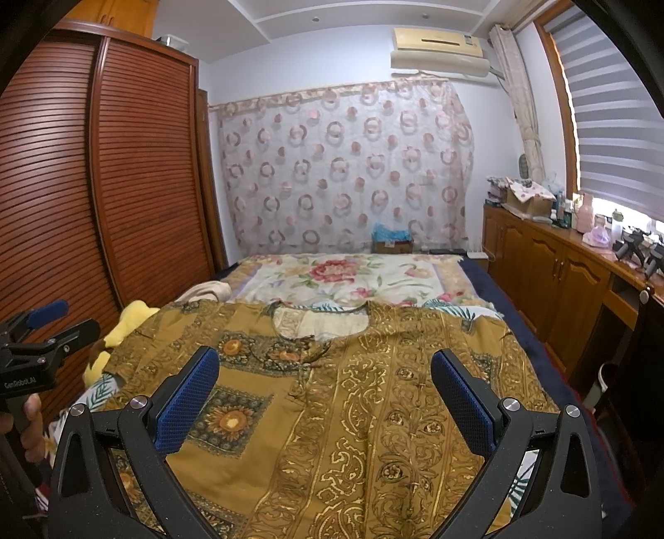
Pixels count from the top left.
### Could you estimate how much farther point (355, 131) is from the camera than the yellow plush toy at (120, 327) (cm)?
About 134.1 centimetres.

### Please give distance of point (351, 153) from the yellow plush toy at (120, 327). (in cm)
About 199.0 centimetres.

### what depth is point (306, 325) at
(in cm)
About 44.0 centimetres.

